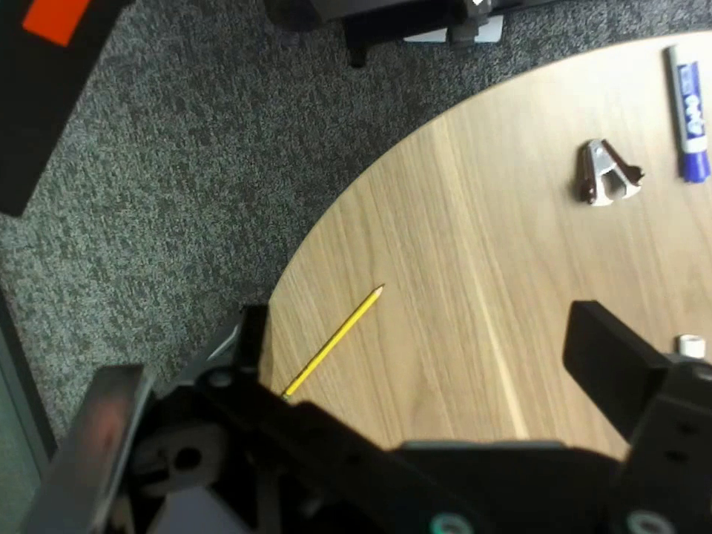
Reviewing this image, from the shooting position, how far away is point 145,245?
54.34 inches

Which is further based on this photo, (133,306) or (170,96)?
(133,306)

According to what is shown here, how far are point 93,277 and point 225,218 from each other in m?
0.418

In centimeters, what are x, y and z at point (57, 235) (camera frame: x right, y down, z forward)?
(-79.1, -8.4, 140.3)

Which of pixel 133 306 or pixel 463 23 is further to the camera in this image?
pixel 133 306

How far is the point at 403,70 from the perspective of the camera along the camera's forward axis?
1193mm

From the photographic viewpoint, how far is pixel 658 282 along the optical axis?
20.74 inches

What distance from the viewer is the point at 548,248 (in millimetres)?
532

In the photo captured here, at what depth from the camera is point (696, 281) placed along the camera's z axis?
0.522 m

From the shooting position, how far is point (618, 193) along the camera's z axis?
1.646ft

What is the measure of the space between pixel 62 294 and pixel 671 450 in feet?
5.264

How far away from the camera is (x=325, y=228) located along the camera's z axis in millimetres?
559

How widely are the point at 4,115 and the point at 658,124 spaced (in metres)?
0.501

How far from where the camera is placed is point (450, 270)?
1.806ft

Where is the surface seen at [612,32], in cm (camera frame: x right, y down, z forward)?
(52.5, -48.3, 115.1)

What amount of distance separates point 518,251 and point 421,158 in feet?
0.428

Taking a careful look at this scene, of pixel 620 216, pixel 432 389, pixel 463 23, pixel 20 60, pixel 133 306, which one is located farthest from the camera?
pixel 133 306

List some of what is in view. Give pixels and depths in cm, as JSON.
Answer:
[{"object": "staple remover", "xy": [598, 162], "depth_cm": 49.6}]
